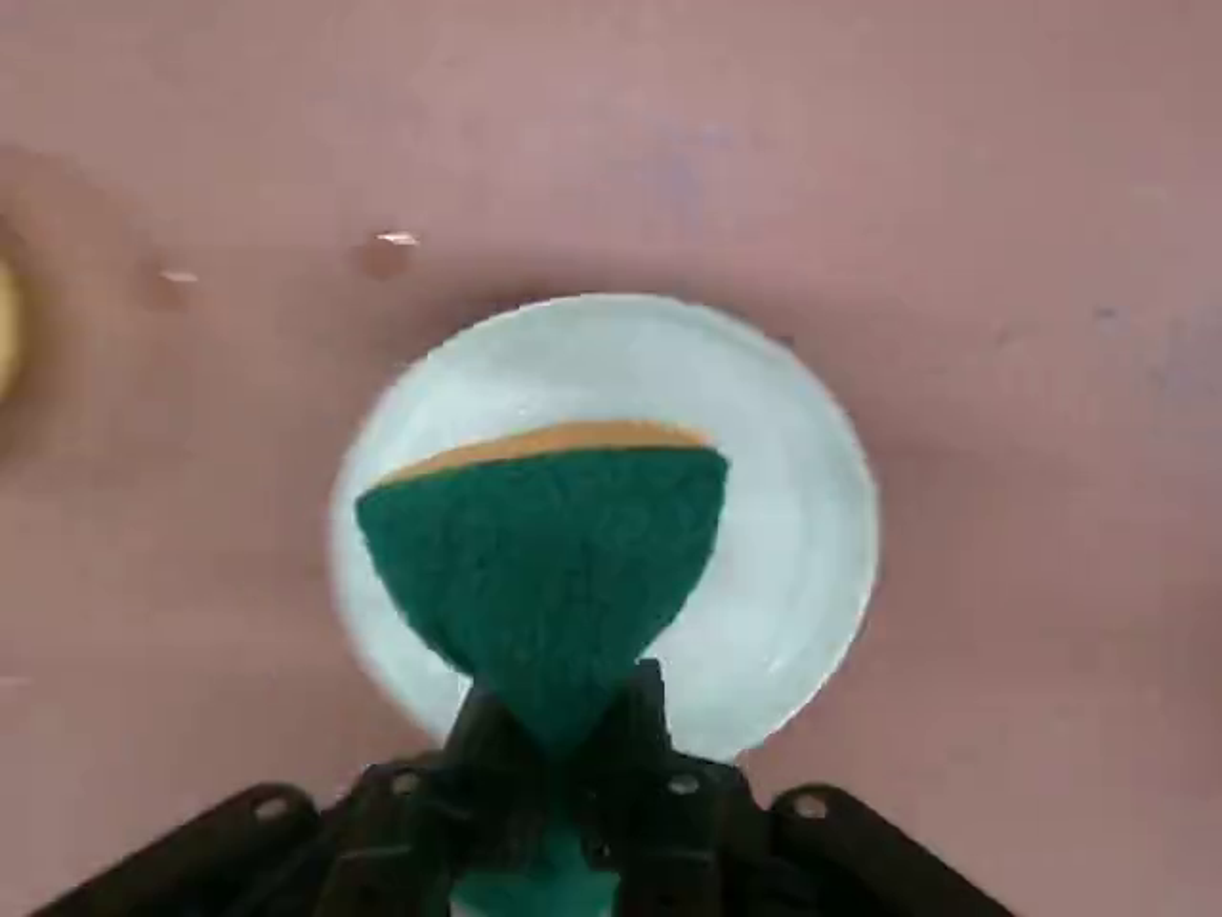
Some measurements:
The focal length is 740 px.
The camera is 0.25 m above the table.
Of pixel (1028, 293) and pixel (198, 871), pixel (1028, 293) is lower.
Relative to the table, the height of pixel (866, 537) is 0.02 m.
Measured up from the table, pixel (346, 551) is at 0.02 m.
